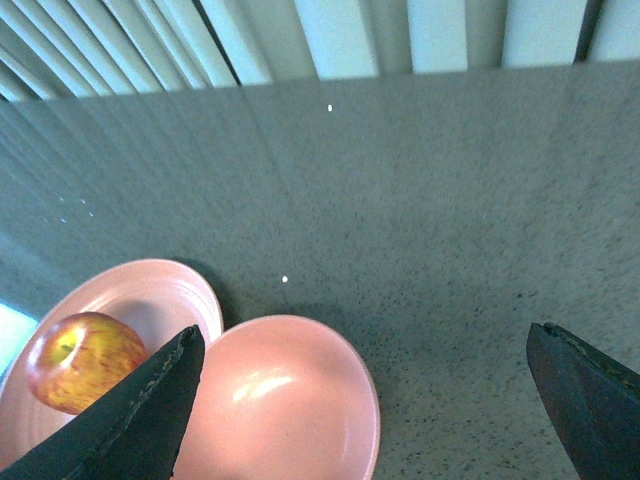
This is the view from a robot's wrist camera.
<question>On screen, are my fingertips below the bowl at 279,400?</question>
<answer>No</answer>
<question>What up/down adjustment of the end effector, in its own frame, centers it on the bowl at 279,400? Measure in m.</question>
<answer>Down: 0.169 meters</answer>
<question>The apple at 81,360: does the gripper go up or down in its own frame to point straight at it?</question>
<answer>Down</answer>
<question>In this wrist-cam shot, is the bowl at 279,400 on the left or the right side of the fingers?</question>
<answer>Left</answer>
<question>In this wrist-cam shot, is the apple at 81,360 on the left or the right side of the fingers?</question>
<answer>Left</answer>
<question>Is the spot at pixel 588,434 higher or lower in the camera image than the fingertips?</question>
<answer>Lower</answer>
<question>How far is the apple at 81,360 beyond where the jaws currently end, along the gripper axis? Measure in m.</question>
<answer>0.117 meters</answer>
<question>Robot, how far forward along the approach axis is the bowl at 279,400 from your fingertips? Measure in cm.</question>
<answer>11.4 centimeters</answer>
